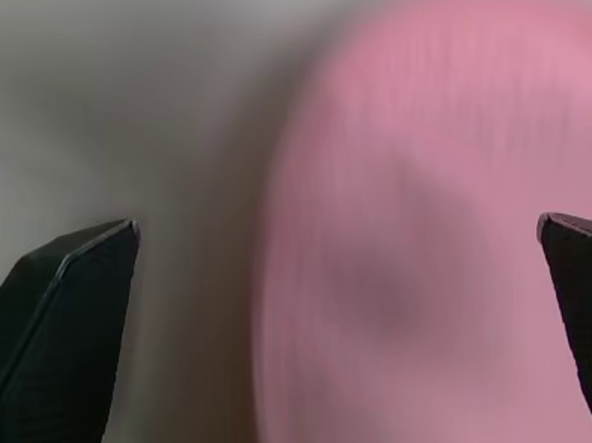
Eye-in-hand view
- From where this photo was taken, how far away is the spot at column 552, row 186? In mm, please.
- 164 millimetres
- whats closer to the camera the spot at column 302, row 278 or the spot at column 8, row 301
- the spot at column 8, row 301
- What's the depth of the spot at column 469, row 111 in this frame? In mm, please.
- 156 millimetres
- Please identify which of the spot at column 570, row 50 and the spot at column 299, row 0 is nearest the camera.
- the spot at column 299, row 0
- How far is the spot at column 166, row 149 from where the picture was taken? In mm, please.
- 116 millimetres
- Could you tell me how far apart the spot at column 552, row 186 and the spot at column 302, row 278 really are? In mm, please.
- 87 millimetres
